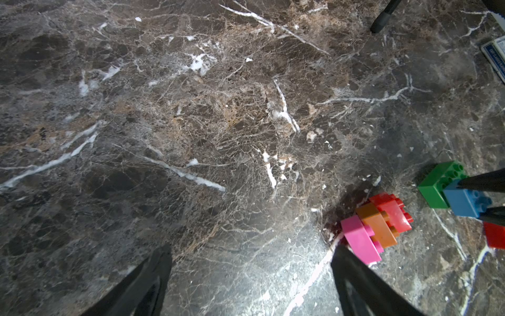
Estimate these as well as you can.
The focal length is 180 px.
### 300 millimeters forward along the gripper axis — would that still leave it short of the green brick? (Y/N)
N.

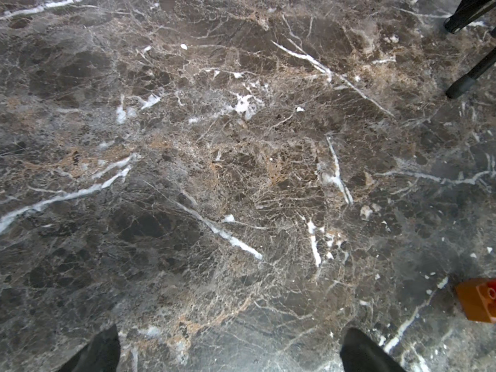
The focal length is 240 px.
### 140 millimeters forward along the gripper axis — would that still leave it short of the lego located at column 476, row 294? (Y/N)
N.

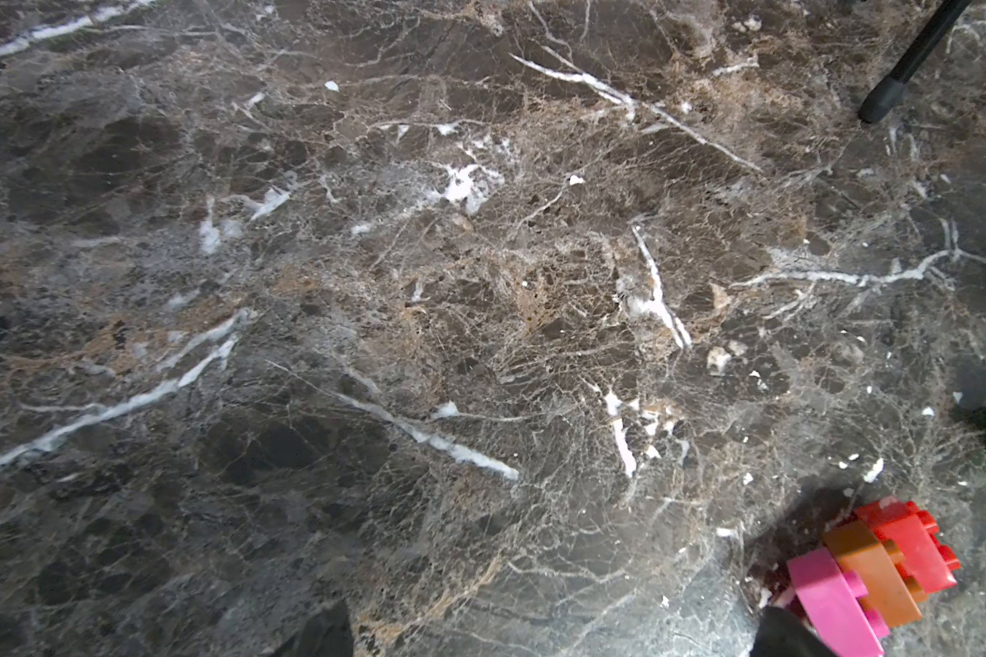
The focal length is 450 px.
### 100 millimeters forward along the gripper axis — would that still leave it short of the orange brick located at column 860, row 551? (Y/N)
N.

